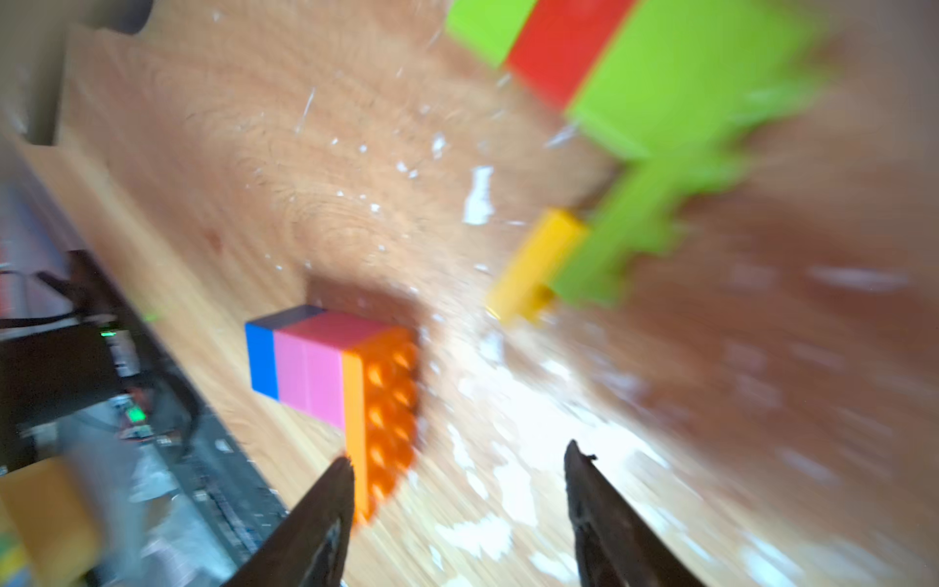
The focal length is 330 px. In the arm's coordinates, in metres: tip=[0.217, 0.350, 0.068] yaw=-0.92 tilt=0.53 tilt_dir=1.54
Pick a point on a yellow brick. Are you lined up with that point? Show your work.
Yellow brick: at (534, 263)
Going straight down, the gripper lands at: (505, 408)
Offset right in the picture ≈ 0.017 m
Offset up in the picture ≈ 0.057 m
Picture right, in the arm's axes = (cos(yaw), sin(yaw)) = (cos(-0.92), sin(-0.92)) = (0.606, -0.796)
Picture up, in the arm's axes = (-sin(yaw), cos(yaw)) = (0.796, 0.606)
Move = offset right × picture right + offset up × picture up = 0.017 × (0.606, -0.796) + 0.057 × (0.796, 0.606) = (0.056, 0.021) m
Target = tip + move = (0.217, 0.350) + (0.056, 0.021) = (0.273, 0.371) m
Distance to move = √(0.056² + 0.021²) = 0.060 m
Lined up (within 0.02 m)? 0.060 ≥ 0.02, so no
